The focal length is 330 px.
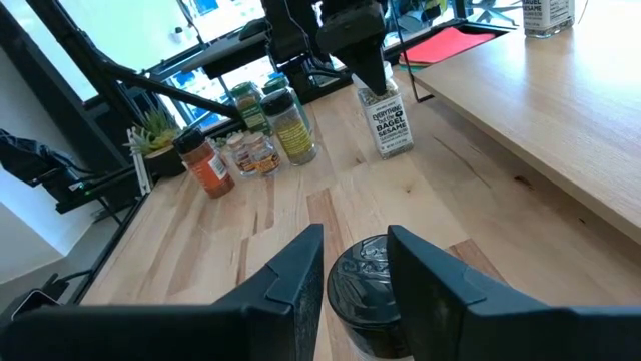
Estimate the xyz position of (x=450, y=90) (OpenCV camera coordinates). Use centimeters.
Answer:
(14.9, -11.1, 38.8)

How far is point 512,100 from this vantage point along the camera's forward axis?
0.316 m

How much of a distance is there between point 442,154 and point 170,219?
40.9 cm

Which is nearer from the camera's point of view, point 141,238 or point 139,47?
point 141,238

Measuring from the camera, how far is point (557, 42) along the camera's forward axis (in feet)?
1.251

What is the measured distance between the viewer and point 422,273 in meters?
0.075

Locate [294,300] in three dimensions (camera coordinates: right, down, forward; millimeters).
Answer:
(-6, 22, 60)

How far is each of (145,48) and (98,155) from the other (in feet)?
3.867

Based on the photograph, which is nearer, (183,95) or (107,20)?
(183,95)

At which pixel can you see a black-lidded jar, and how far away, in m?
(366, 295), 0.118 m

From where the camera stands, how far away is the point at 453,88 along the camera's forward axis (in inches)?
15.35

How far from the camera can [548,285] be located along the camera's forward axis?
0.679 feet

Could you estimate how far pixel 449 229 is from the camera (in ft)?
0.909

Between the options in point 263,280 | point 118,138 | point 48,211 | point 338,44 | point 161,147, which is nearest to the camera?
point 263,280

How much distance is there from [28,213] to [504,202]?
3544mm

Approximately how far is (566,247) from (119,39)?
147.59 inches

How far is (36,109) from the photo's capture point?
241.1 centimetres

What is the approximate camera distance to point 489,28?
0.608 meters
